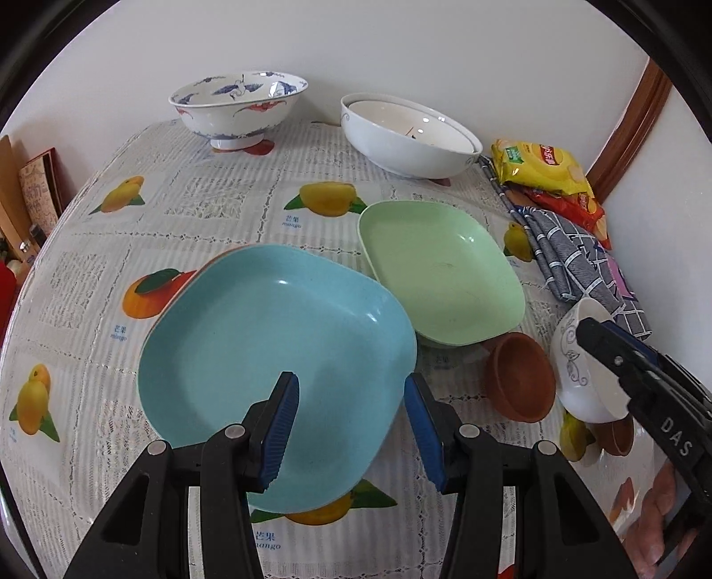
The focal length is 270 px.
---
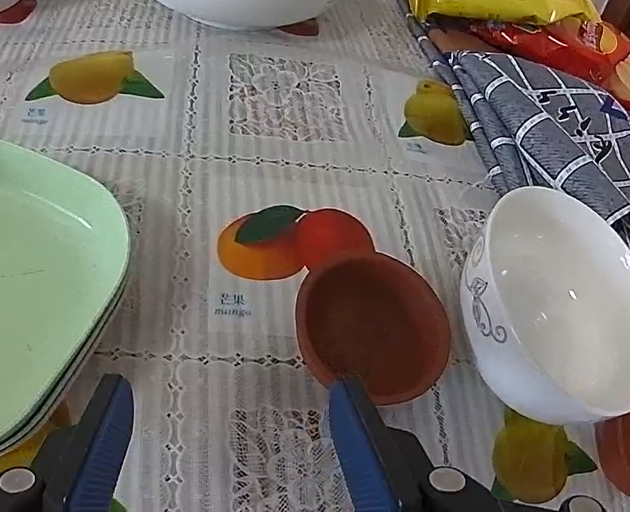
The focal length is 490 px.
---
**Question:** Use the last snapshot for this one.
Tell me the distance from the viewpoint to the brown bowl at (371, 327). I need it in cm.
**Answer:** ~22.1 centimetres

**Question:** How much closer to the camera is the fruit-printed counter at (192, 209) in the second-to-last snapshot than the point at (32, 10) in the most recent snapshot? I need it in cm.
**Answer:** 10.7 centimetres

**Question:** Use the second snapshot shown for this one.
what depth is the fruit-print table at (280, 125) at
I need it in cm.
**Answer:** ~30.0 centimetres

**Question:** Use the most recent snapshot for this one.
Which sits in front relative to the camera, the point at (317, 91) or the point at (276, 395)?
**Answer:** the point at (276, 395)

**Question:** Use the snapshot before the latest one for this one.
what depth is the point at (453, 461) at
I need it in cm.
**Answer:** ~6.8 centimetres

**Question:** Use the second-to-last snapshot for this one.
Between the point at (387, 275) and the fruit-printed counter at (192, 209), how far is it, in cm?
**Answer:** ~19.3 centimetres

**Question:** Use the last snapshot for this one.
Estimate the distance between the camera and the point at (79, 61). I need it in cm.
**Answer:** ~28.0 centimetres

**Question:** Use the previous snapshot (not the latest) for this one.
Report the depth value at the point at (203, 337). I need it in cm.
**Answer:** ~15.3 centimetres

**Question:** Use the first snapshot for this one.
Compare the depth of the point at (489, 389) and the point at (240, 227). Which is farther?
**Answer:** the point at (240, 227)

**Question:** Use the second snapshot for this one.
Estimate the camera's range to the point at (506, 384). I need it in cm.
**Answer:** ~19.7 centimetres

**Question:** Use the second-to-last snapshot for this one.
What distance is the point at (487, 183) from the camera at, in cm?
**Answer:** ~37.4 centimetres

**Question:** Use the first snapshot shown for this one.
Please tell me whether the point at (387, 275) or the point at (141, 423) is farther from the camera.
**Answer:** the point at (387, 275)

